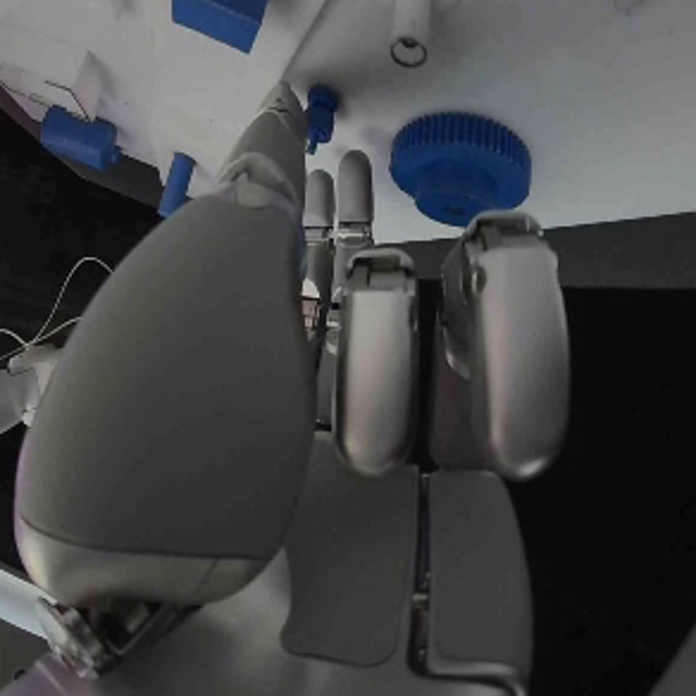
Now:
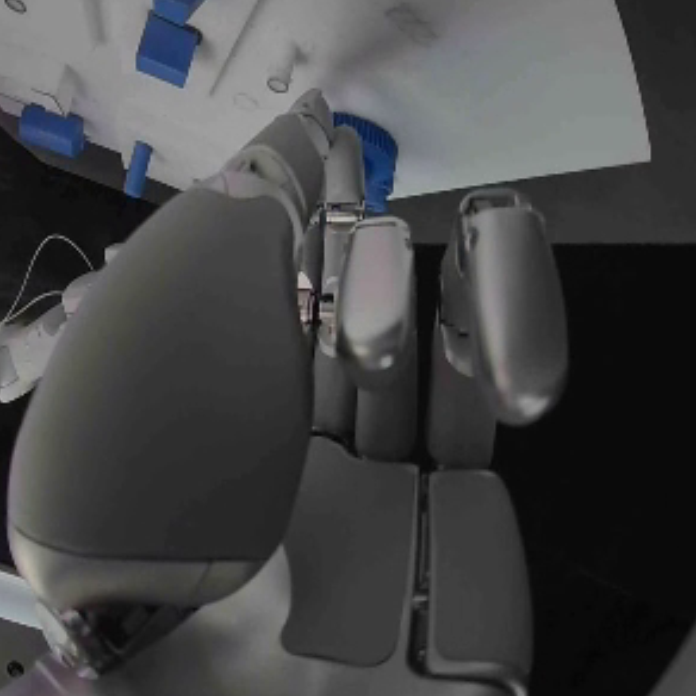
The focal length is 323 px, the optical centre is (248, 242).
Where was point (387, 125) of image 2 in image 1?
[523, 131]
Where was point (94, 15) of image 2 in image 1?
out of view
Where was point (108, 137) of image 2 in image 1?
[143, 148]
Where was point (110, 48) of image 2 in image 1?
[140, 21]
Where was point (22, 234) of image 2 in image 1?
[62, 248]
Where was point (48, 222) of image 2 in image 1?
[89, 238]
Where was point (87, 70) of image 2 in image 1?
[113, 56]
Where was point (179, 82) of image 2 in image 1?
[242, 45]
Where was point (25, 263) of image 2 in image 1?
[64, 277]
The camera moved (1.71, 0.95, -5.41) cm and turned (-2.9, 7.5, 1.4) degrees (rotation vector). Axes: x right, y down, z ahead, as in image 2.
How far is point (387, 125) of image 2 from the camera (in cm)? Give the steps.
Match in image 1: (523, 131)
Lens distortion: too large to triangulate
Depth by eye: about 15.3 cm
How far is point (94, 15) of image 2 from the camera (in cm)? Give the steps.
Match in image 1: out of view, so can't triangulate
Depth by eye: about 12.7 cm
